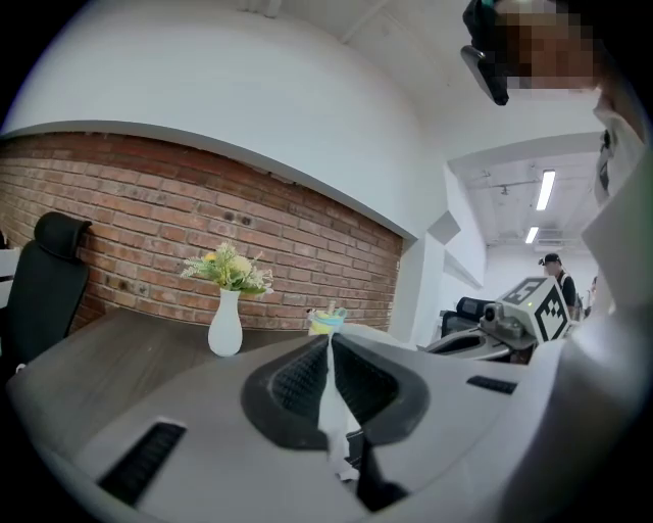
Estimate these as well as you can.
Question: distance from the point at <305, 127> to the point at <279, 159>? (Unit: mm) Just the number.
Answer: 231

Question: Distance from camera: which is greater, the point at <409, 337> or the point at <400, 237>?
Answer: point at <400, 237>

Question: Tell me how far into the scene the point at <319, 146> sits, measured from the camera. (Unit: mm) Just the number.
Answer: 593

